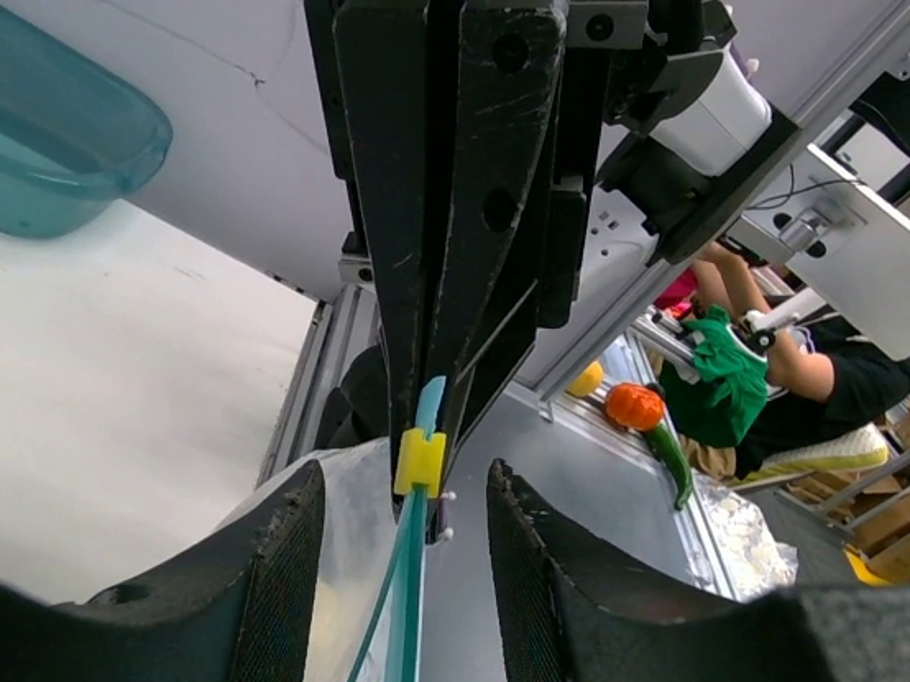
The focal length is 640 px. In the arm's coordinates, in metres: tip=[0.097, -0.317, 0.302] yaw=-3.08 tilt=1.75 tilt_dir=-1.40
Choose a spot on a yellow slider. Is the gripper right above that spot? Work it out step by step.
Yellow slider: pixel (421, 462)
Going straight down, the gripper lands at: (400, 478)
Error right in the picture ≈ 0.003 m
Error up in the picture ≈ 0.005 m
Picture right, in the arm's axes = (cos(yaw), sin(yaw)) = (cos(-3.08), sin(-3.08)) = (-0.998, -0.062)
Picture up, in the arm's axes = (-sin(yaw), cos(yaw)) = (0.062, -0.998)
Move = error right · picture right + error up · picture up = 0.003 · (-0.998, -0.062) + 0.005 · (0.062, -0.998) = (-0.003, -0.005) m
Target = tip + move = (0.097, -0.317) + (-0.003, -0.005) = (0.094, -0.322) m
Length of the move = √((-0.003)² + (-0.005)²) = 0.006 m
Lined up (within 0.02 m)? 0.006 < 0.02, so yes
